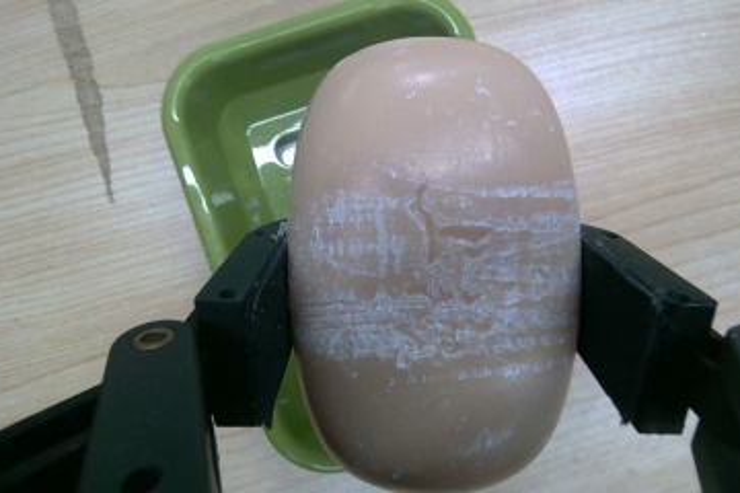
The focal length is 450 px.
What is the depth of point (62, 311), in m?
0.162
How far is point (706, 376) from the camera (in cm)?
6.7
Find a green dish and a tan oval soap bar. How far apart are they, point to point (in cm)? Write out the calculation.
Green dish: at (241, 87), depth ~ 13.9 cm
Tan oval soap bar: at (434, 237), depth ~ 6.9 cm
Gap across the image ~ 7.1 cm
Depth gap = 13.9 - 6.9 = 7.0 cm
Distance = sqrt(gap across the image**2 + depth gap**2) = sqrt(7.1**2 + 7.0**2) = 10.0 cm
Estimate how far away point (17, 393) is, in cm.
16.3
